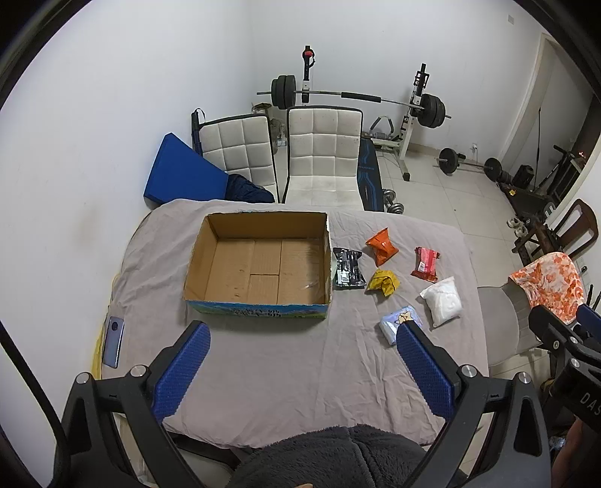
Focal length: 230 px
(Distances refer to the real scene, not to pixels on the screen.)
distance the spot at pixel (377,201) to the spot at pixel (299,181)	0.666 metres
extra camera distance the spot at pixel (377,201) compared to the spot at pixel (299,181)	0.342 metres
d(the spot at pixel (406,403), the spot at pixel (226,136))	1.283 metres
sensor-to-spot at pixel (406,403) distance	0.418 metres
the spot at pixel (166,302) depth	0.556 metres
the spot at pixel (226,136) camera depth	1.014 metres
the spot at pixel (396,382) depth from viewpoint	0.451 metres
